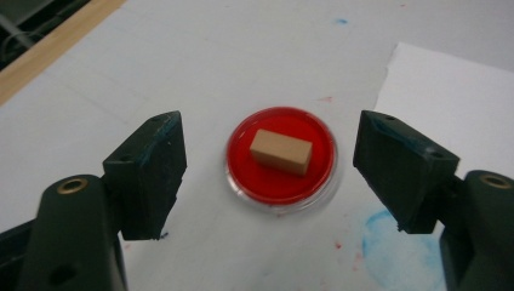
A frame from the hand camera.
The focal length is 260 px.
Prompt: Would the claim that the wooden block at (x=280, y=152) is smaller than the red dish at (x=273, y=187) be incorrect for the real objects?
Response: No.

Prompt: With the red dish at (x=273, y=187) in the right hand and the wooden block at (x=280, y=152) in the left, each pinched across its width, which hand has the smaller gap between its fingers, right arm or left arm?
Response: Left arm.

